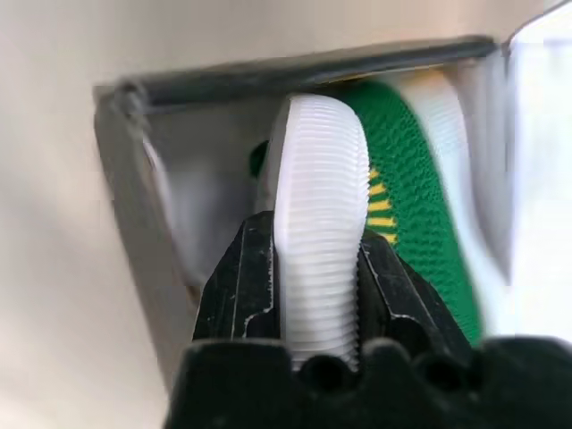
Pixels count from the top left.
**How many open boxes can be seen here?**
There is one open box.

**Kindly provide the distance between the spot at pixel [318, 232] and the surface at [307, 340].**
2.1 centimeters

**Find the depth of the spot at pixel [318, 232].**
7.3 centimeters

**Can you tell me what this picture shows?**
A black gripper reaches into an open grey box, closing on a white ridged object beside a green and white item with yellow marks.

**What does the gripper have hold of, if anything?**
It seems to be holding a white, ridged object with a rounded end between its black fingers.

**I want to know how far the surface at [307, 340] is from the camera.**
6.8 centimeters

